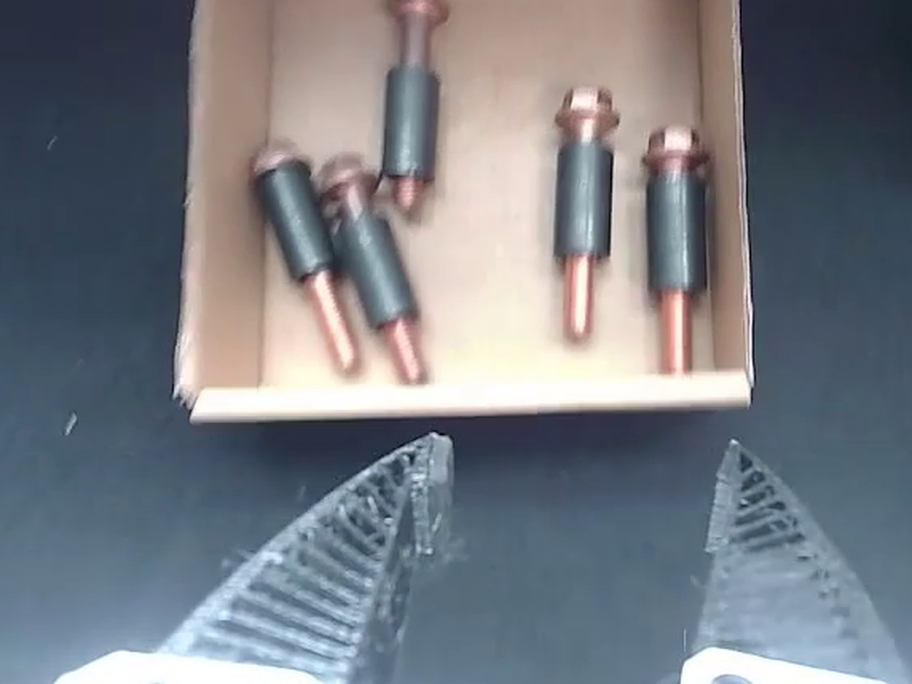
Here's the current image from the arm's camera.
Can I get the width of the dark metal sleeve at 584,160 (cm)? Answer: 1.8 cm or so.
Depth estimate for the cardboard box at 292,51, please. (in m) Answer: 0.262 m or so.
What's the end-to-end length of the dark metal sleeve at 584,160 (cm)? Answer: Somewhere around 3.6 cm.
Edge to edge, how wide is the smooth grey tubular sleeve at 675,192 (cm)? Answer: roughly 1.8 cm
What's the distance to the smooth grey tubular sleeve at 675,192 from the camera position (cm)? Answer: Close to 23.1 cm.
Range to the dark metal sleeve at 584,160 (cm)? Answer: Its depth is about 23.4 cm.
